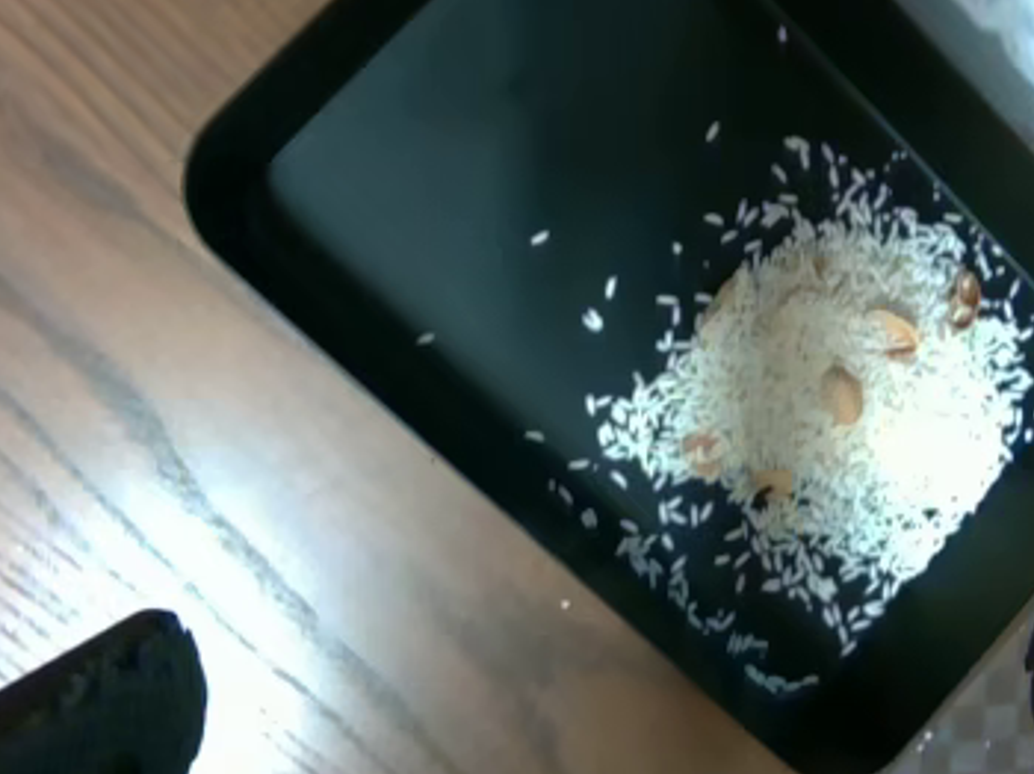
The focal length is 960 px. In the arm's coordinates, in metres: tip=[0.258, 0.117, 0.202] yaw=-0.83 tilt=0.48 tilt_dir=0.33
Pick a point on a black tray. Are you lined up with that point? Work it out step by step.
Black tray: at (480, 110)
Where the gripper would land: (468, 414)
Error right in the image: about 0.004 m
Error up in the image: about 0.096 m
Image right, in the arm's axes = (cos(yaw), sin(yaw)) = (cos(-0.83), sin(-0.83)) = (0.675, -0.738)
Image up, in the arm's axes = (-sin(yaw), cos(yaw)) = (0.738, 0.675)
Move = error right * image right + error up * image up = 0.004 * (0.675, -0.738) + 0.096 * (0.738, 0.675) = (0.074, 0.062) m
New position = tip + move = (0.258, 0.117) + (0.074, 0.062) = (0.332, 0.179) m
Length of the move = sqrt(0.074^2 + 0.062^2) = 0.097 m
Lined up (within 0.02 m)? 0.097 >= 0.02, so no
